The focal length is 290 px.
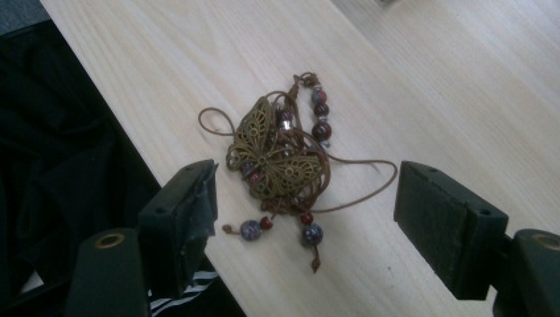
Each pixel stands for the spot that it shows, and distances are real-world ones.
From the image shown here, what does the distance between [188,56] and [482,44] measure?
0.556ft

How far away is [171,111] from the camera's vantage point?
0.151 m

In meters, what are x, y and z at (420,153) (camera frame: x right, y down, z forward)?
(0.074, -0.002, 0.149)

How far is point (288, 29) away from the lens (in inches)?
6.47

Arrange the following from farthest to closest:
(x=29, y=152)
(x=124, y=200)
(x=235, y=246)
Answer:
(x=29, y=152), (x=124, y=200), (x=235, y=246)

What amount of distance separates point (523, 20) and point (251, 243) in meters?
0.204

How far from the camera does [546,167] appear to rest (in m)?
0.150

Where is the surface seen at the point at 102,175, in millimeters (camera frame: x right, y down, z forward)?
(-128, 12, 207)

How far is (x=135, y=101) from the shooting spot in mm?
151

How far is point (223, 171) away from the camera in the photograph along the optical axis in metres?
0.144

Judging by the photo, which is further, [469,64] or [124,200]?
[124,200]

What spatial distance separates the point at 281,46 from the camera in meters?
0.162

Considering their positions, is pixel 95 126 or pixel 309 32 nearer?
pixel 309 32

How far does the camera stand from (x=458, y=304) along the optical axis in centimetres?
13.0

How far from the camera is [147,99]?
152 millimetres

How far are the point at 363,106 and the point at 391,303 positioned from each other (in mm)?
98

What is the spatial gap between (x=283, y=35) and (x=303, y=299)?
0.456 ft
